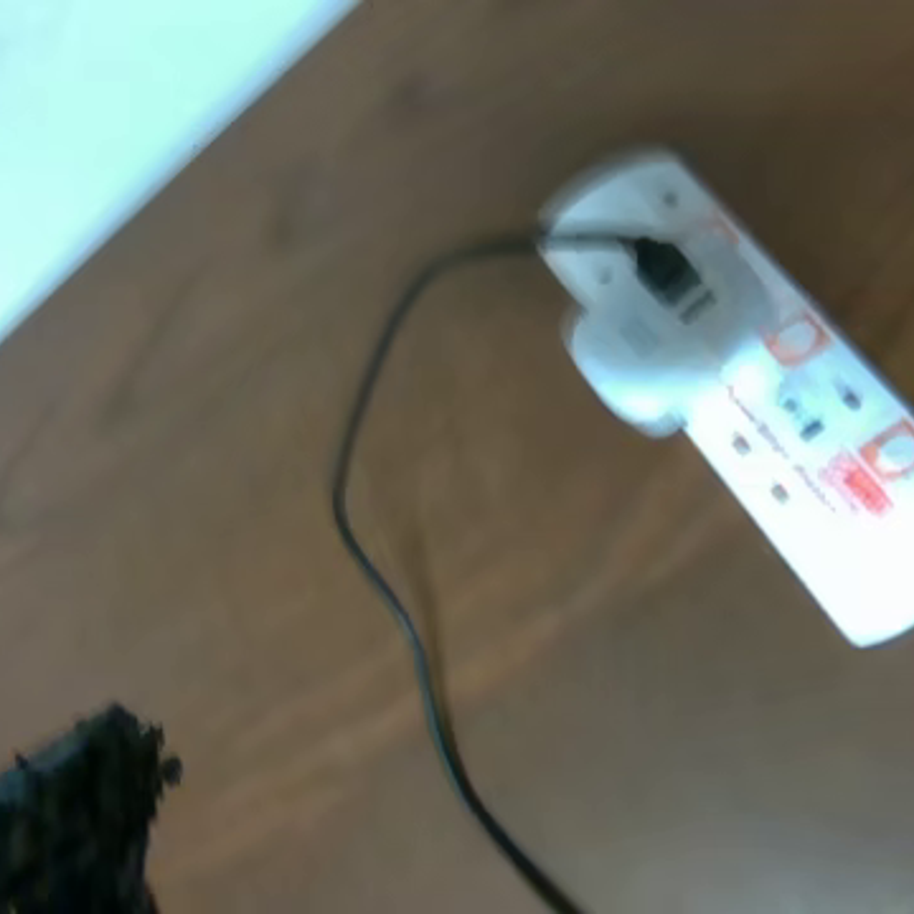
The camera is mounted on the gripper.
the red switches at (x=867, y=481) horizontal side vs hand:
Right
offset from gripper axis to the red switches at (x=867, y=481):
Right 11.5 cm / down 5.4 cm
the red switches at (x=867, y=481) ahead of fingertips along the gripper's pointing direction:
18.2 cm
